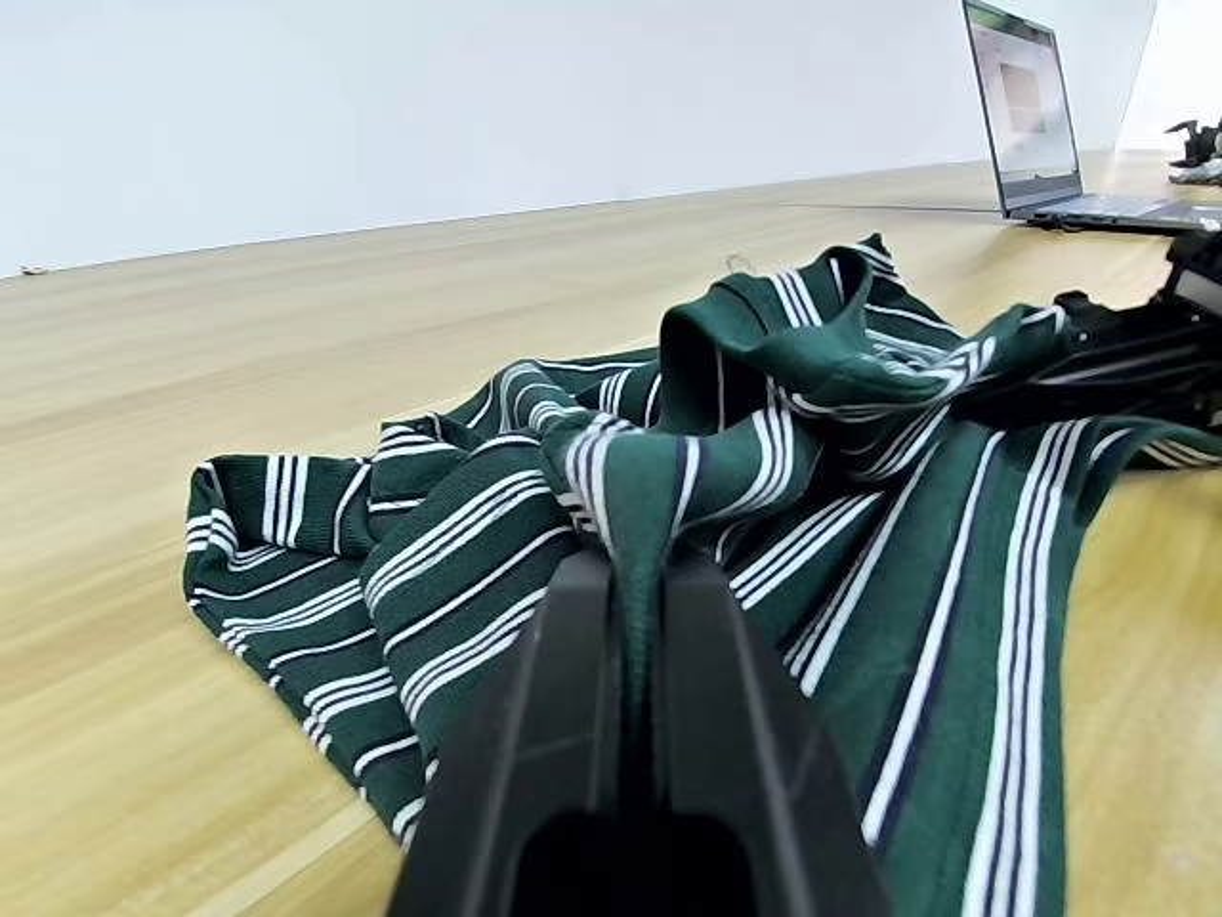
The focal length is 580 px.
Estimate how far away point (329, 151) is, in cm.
60.6
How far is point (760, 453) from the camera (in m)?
0.12
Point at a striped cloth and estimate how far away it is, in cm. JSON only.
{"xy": [892, 535], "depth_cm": 13.9}
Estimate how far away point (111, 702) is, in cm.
13.6
